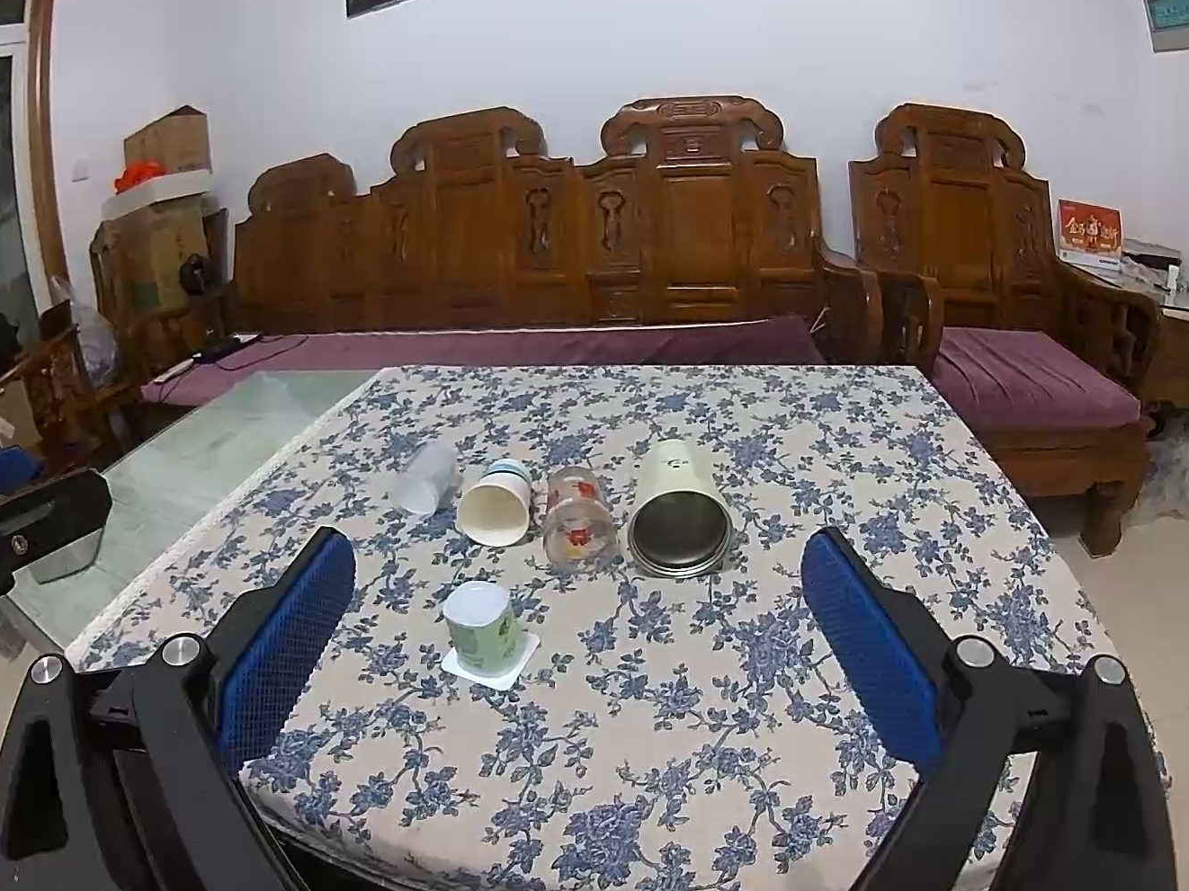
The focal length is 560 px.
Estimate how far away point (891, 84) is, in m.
1.268
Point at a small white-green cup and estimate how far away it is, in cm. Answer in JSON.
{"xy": [488, 640], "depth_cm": 36.1}
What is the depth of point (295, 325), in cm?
188.6
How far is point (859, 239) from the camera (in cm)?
140.0
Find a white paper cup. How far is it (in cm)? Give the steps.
Location: (493, 514)
Endpoints: (460, 499), (531, 505)
Size in pixels = √((531 - 460)² + (505 - 499)²) = 71 px
Real size ≈ 7.0 cm
Distance from the camera = focal length × real size / size in pixels = 560 × 7.0 / 71 = 55.2 cm
